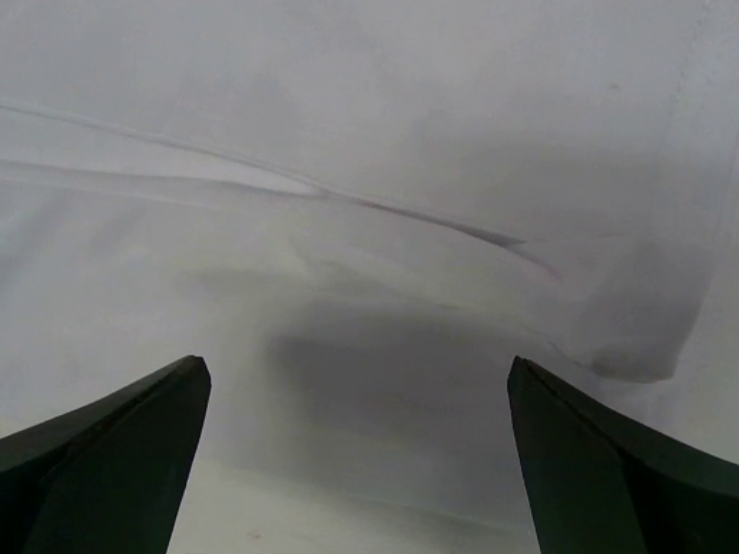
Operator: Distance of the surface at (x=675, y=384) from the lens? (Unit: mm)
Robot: 168 millimetres
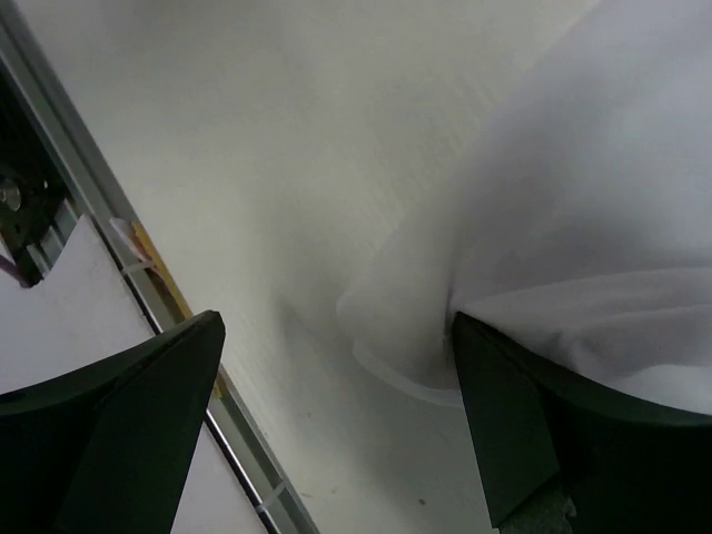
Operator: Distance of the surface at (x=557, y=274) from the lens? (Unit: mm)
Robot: 129 millimetres
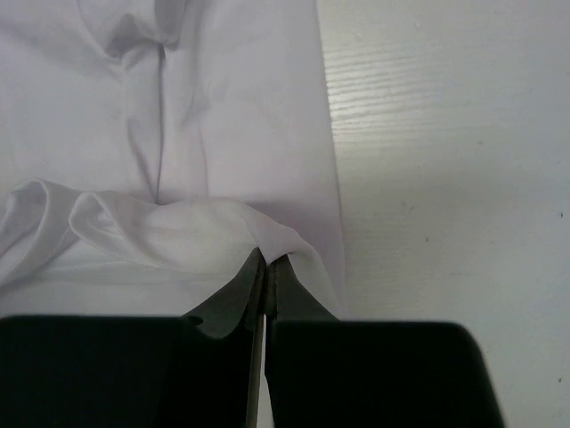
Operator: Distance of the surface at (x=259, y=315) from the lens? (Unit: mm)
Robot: 80 millimetres
